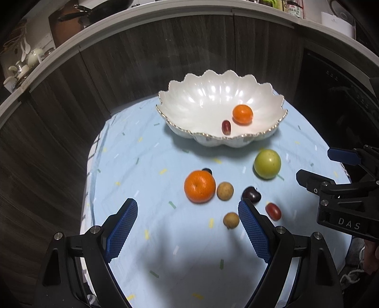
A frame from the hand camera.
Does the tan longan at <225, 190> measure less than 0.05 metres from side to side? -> Yes.
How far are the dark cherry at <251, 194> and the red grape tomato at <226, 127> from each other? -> 14.7 centimetres.
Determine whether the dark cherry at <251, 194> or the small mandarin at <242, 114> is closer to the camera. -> The dark cherry.
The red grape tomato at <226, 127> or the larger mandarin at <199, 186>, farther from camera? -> The red grape tomato.
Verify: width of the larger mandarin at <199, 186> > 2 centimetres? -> Yes.
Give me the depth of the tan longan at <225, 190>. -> 20.5 centimetres.
